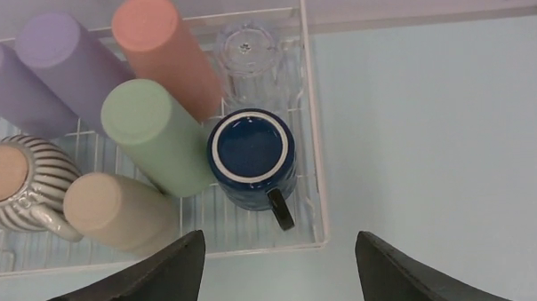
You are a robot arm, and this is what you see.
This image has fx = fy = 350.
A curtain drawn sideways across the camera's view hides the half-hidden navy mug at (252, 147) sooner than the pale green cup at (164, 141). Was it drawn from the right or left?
right
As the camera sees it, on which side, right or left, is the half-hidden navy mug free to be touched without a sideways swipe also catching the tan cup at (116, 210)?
right
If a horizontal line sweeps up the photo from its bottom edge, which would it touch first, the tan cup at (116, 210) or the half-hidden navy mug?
the tan cup
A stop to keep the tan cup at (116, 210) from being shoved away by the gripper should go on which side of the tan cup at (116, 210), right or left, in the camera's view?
left
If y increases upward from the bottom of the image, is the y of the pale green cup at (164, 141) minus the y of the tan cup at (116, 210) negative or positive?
positive
